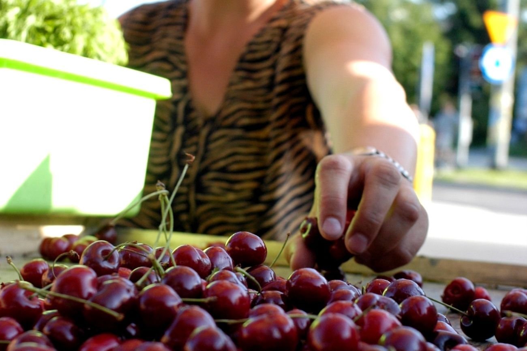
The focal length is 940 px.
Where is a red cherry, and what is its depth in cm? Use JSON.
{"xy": [112, 301], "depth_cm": 39.4}
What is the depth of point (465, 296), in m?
0.57
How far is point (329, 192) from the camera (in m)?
0.57
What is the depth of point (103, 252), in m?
0.46
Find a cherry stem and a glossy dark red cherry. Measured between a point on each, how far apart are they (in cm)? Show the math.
Cherry stem: pixel (71, 298), depth ≈ 39.7 cm
Glossy dark red cherry: pixel (73, 288), depth ≈ 40.1 cm
Gap across the image ≈ 0.4 cm
Depth gap = 40.1 − 39.7 = 0.4 cm
Distance = √(gap across the image² + depth gap²) = √(0.4² + 0.4²) = 0.6 cm
